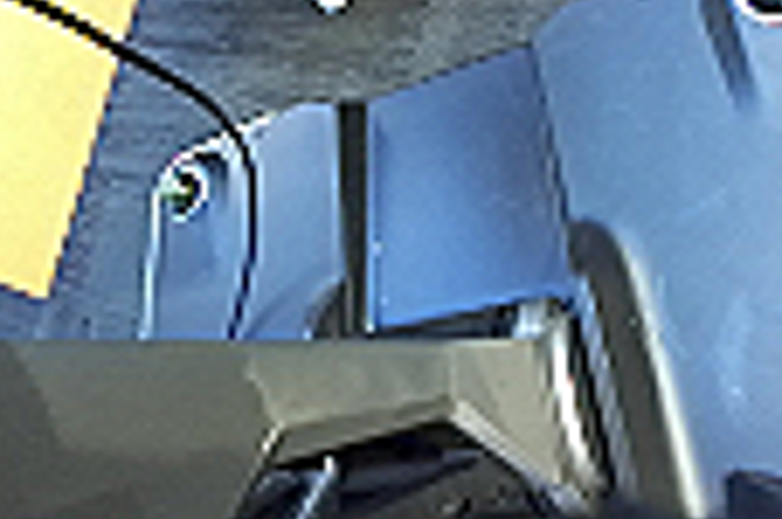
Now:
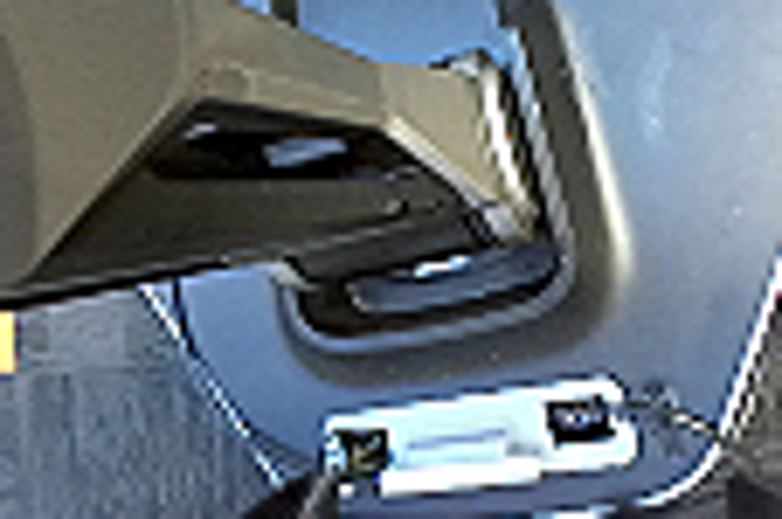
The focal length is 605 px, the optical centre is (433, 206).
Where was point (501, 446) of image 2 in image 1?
out of view
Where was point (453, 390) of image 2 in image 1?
out of view
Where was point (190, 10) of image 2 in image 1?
moved
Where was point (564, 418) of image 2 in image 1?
out of view
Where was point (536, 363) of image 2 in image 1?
out of view
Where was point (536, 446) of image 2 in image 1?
out of view
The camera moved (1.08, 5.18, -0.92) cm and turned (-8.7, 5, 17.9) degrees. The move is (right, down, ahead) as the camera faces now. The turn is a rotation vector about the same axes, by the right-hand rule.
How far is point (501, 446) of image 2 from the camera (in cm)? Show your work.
Match in image 1: out of view, so can't triangulate
Estimated depth ≈ 40.6 cm
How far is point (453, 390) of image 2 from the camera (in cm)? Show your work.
Match in image 1: out of view, so can't triangulate
Estimated depth ≈ 42.9 cm
